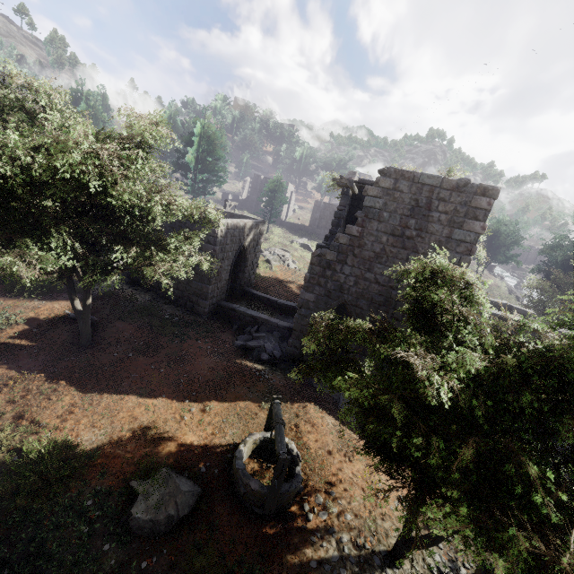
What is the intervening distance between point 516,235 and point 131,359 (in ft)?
152

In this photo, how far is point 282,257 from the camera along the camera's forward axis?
28891mm

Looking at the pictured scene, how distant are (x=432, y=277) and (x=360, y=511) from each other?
22.4 feet

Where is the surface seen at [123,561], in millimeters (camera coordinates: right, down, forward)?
(-3413, 5732, 5984)

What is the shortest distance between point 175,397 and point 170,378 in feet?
2.83

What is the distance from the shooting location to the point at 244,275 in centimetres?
1842

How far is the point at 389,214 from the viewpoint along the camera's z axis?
1141cm

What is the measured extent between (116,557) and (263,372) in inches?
288

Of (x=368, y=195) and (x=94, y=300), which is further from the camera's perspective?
(x=94, y=300)

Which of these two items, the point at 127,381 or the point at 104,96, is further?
the point at 104,96

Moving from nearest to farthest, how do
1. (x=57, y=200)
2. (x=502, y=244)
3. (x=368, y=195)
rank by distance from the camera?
(x=57, y=200), (x=368, y=195), (x=502, y=244)

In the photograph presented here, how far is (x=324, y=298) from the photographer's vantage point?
12977 millimetres

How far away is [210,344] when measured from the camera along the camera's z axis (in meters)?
13.2

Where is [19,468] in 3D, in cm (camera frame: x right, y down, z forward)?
(-645, 438, 691)

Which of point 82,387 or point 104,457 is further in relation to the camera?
point 82,387

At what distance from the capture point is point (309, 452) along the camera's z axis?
9211 millimetres

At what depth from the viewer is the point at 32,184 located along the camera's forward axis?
26.9 ft

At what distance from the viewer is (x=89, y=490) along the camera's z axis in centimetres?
686

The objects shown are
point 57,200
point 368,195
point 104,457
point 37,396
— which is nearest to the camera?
point 57,200

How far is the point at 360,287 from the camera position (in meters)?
12.4

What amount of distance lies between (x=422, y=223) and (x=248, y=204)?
131 feet

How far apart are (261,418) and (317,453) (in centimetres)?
220

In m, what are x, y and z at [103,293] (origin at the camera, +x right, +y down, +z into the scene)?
(-9.04, 0.33, 14.15)
